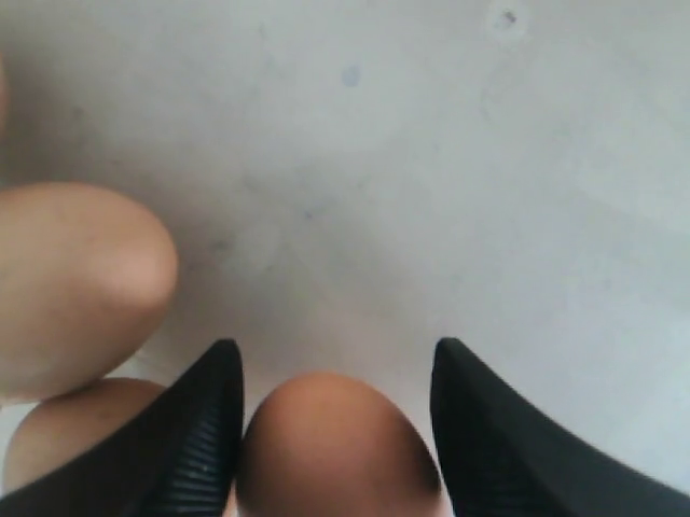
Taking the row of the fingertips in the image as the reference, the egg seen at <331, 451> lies below it.
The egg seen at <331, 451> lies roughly 2.6 centimeters from the fingertips.
